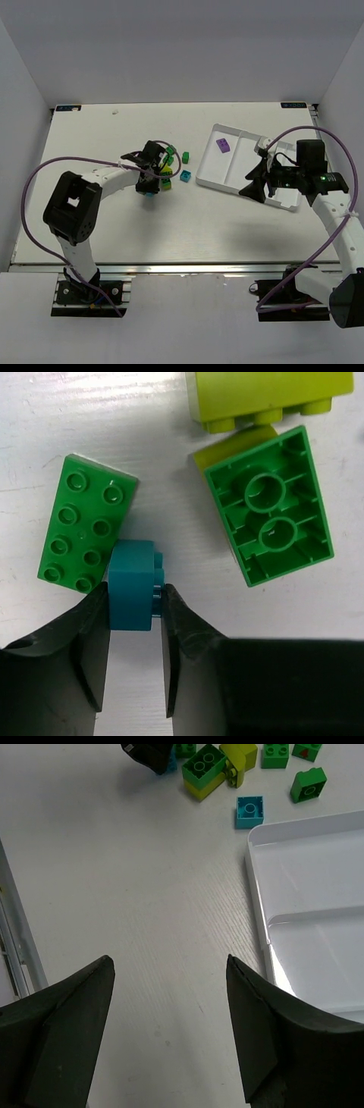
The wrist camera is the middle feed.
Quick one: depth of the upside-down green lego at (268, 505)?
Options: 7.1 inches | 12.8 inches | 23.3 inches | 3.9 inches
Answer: 3.9 inches
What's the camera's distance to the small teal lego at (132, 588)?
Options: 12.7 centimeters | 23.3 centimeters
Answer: 12.7 centimeters
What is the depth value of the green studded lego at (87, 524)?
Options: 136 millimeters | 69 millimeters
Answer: 136 millimeters
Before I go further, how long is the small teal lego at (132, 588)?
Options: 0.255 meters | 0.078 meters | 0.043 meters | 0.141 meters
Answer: 0.043 meters
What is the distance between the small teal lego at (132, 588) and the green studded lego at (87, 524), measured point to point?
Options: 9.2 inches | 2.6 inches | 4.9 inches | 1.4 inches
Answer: 1.4 inches
